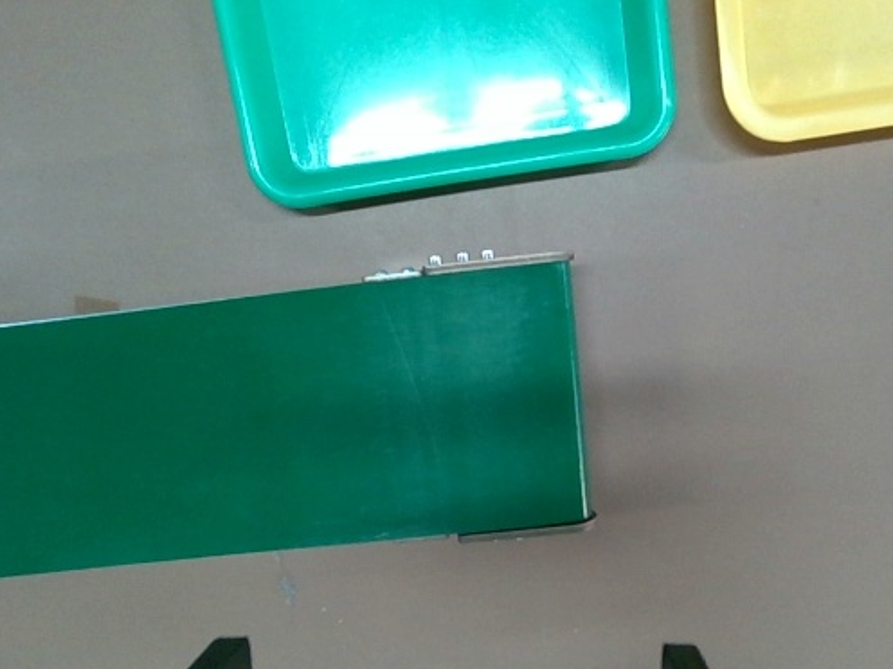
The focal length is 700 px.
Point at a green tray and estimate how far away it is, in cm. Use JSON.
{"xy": [382, 81], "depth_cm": 42.0}
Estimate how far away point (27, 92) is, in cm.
42.4
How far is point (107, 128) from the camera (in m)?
0.428
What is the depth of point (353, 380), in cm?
38.7
